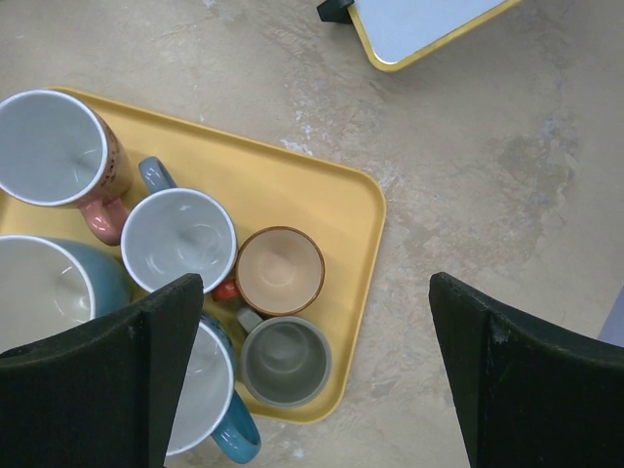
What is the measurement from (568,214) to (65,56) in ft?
1.571

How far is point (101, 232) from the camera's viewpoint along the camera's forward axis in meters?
0.241

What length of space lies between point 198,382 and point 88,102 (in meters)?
0.240

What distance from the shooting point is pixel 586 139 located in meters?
0.382

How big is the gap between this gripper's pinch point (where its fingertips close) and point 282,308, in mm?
140

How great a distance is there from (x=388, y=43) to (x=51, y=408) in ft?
1.090

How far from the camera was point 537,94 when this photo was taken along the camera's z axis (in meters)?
0.375

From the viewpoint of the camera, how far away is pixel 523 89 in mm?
373

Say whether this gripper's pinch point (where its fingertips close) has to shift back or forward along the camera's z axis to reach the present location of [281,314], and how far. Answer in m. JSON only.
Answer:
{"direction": "forward", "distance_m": 0.125}

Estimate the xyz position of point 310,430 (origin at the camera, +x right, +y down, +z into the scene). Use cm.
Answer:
(-0.7, 16.8, 33.4)

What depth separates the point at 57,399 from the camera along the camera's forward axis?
67 millimetres

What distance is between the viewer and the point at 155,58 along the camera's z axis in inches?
12.64

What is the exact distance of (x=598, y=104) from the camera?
38.5 centimetres

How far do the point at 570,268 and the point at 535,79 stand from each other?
191 millimetres

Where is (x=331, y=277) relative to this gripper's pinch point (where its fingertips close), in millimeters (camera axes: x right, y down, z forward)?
(13, 18, 187)

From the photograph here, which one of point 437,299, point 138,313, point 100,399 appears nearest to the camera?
point 100,399

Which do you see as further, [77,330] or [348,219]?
[348,219]

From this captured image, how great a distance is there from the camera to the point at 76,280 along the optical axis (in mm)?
286

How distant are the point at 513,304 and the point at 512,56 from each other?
0.798ft

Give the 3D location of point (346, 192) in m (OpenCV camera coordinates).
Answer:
(0.025, -0.041, 0.341)

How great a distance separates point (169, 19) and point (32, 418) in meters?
0.349

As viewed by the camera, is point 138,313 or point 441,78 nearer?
point 138,313

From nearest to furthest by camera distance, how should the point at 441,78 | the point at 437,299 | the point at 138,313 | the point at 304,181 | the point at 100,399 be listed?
the point at 100,399 → the point at 138,313 → the point at 437,299 → the point at 304,181 → the point at 441,78

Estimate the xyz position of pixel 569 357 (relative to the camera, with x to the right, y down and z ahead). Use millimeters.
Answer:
(45, 21, 68)

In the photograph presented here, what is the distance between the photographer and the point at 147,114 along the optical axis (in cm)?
30.9

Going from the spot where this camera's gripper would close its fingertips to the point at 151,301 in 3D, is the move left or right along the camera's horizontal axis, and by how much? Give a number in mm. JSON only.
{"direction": "left", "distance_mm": 47}

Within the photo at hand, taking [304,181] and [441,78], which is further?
[441,78]
